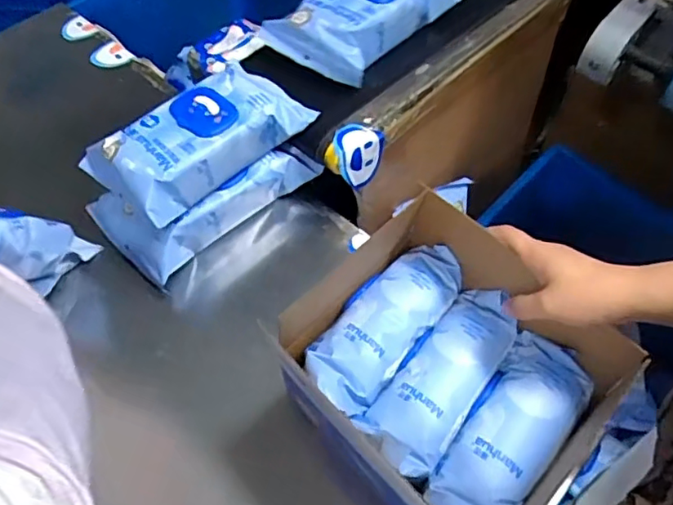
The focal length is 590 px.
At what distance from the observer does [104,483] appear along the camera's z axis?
2.434ft

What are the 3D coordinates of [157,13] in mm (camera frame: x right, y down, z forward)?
(-542, -725, 1742)

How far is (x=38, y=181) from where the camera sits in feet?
6.866

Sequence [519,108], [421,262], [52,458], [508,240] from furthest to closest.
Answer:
[519,108], [421,262], [508,240], [52,458]

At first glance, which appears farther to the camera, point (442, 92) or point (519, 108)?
point (519, 108)

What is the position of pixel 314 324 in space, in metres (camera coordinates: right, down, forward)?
(-0.021, 0.069, 0.579)

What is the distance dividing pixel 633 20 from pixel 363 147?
0.366 meters

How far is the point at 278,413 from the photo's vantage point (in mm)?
648

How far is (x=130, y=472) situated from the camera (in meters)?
0.753

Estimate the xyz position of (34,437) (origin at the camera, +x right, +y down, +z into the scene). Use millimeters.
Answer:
(-153, 93, 308)

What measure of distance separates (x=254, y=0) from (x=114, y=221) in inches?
41.86

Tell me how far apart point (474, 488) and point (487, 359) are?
0.376ft

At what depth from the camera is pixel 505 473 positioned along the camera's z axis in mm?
500

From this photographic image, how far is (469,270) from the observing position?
0.587 m

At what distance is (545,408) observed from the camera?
20.70 inches

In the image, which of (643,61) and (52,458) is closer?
(52,458)

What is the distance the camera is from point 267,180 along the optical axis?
0.742 metres

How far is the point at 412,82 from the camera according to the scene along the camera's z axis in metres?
0.773

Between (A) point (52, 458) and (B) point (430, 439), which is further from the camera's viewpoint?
(B) point (430, 439)

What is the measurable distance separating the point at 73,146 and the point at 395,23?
63.87 inches

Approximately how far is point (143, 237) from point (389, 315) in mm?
325

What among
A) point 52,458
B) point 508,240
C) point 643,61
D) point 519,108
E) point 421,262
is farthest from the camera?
point 519,108

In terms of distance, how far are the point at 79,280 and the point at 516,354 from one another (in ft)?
1.747
